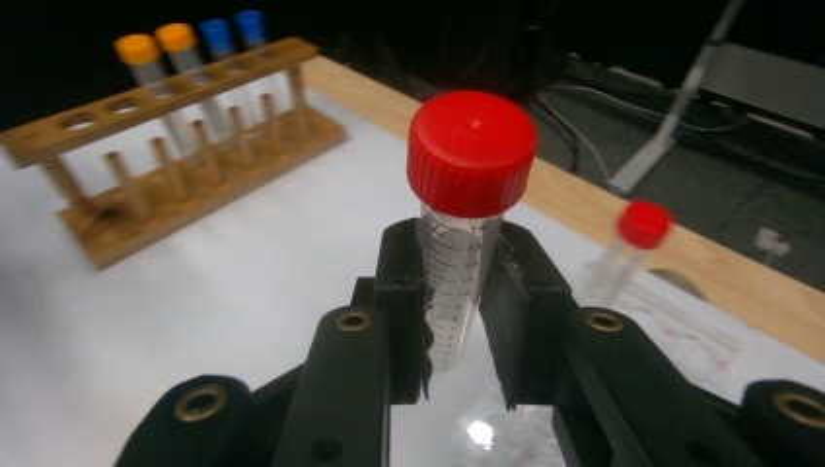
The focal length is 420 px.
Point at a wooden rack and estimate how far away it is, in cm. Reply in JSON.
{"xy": [119, 218], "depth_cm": 32.0}
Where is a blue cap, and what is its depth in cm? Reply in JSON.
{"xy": [250, 34], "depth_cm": 34.1}
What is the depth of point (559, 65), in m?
1.778
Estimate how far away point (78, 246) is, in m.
0.319
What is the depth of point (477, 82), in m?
1.524
